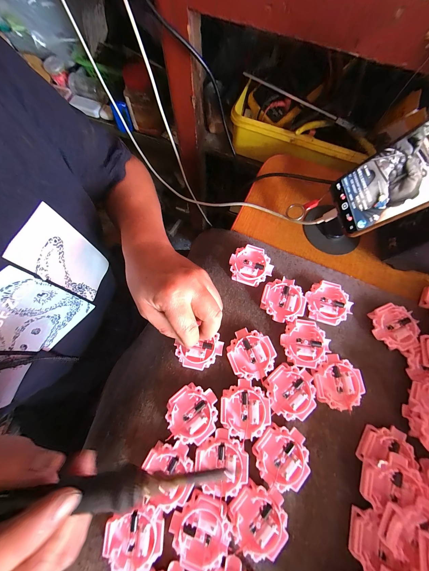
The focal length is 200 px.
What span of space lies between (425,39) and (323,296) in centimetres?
27.2

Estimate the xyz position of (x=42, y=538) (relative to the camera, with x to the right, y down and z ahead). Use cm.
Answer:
(-8.8, 12.9, 10.8)

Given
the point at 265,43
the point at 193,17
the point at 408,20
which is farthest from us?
the point at 265,43

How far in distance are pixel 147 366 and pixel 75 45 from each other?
2.746 feet

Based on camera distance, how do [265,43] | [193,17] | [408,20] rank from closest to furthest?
[408,20] < [193,17] < [265,43]

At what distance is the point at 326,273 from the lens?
0.927ft

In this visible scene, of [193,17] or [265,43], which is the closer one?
[193,17]

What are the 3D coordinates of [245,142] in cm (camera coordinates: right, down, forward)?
(5.9, -27.4, 37.9)

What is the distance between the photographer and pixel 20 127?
0.549 ft

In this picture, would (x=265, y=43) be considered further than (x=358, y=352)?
Yes

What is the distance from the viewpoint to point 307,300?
0.26 m

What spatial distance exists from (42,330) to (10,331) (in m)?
0.04

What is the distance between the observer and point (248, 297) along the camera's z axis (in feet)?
0.88

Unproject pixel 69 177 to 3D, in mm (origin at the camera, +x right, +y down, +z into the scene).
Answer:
(-158, -120, 215)

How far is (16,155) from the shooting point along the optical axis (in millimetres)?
165

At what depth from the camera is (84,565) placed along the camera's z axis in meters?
0.20

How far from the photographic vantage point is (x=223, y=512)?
8.02 inches

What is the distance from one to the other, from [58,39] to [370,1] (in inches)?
29.90

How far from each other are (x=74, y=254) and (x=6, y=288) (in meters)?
0.07

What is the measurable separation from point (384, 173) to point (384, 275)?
0.15 meters

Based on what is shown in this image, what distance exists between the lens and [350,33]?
209 millimetres

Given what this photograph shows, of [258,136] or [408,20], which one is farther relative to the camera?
[258,136]

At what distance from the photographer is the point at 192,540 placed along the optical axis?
199 mm
